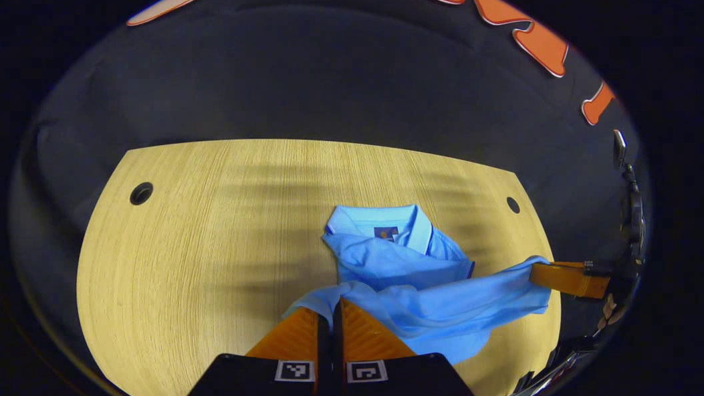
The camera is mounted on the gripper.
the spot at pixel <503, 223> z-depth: 43.1 cm
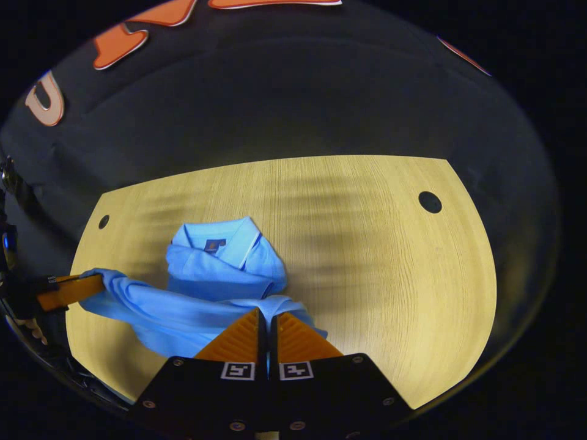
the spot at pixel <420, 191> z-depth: 34.9 cm
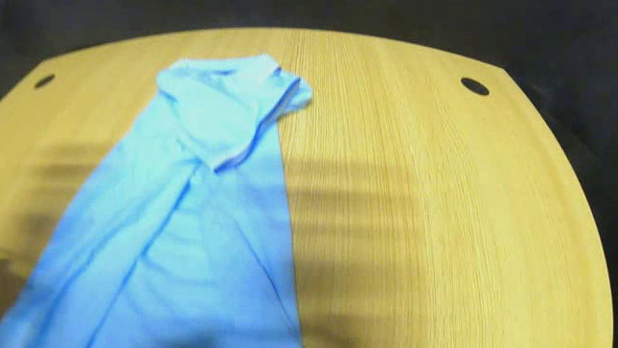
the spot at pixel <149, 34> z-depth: 56.0 cm
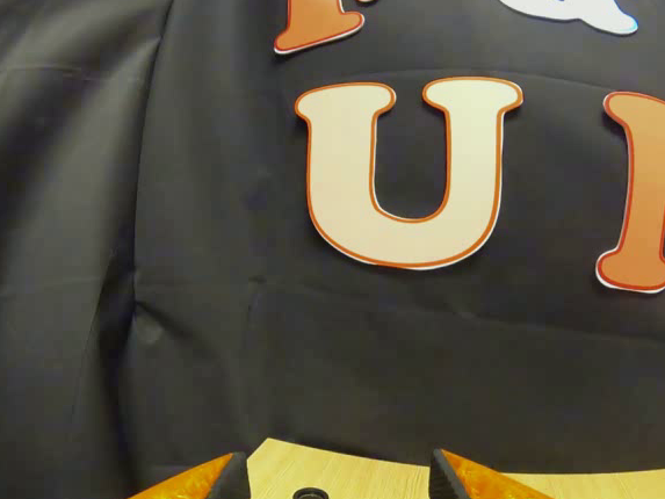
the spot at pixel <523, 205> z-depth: 44.6 cm
